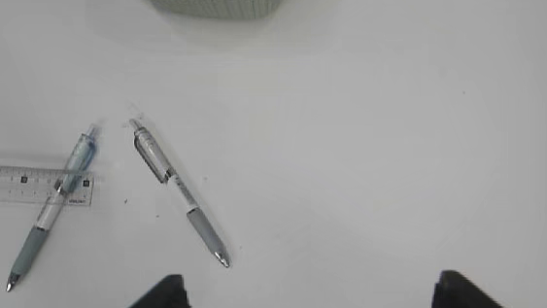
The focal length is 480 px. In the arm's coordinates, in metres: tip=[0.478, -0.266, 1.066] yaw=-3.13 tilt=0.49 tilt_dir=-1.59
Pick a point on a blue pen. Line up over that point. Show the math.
Blue pen: pixel (49, 216)
Where the gripper would land: (296, 237)
Error right in the picture ≈ -0.203 m
Error up in the picture ≈ 0.019 m
Picture right, in the arm's axes = (cos(yaw), sin(yaw)) = (cos(-3.13), sin(-3.13)) = (-1.000, -0.012)
Picture up, in the arm's axes = (-sin(yaw), cos(yaw)) = (0.012, -1.000)
Move = error right · picture right + error up · picture up = -0.203 · (-1.000, -0.012) + 0.019 · (0.012, -1.000) = (0.203, -0.017) m
Target = tip + move = (0.478, -0.266) + (0.203, -0.017) = (0.681, -0.283) m
Length of the move = √(0.203² + (-0.017)²) = 0.204 m
Lined up before moving (within 0.02 m)? 0.204 ≥ 0.02, so no
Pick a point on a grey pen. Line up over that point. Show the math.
Grey pen: pixel (180, 195)
Where the gripper would land: (296, 237)
Error right in the picture ≈ -0.097 m
Error up in the picture ≈ 0.036 m
Picture right, in the arm's axes = (cos(yaw), sin(yaw)) = (cos(-3.13), sin(-3.13)) = (-1.000, -0.012)
Picture up, in the arm's axes = (-sin(yaw), cos(yaw)) = (0.012, -1.000)
Move = error right · picture right + error up · picture up = -0.097 · (-1.000, -0.012) + 0.036 · (0.012, -1.000) = (0.097, -0.035) m
Target = tip + move = (0.478, -0.266) + (0.097, -0.035) = (0.575, -0.301) m
Length of the move = √(0.097² + (-0.035)²) = 0.103 m
Lined up before moving (within 0.02 m)? 0.103 ≥ 0.02, so no
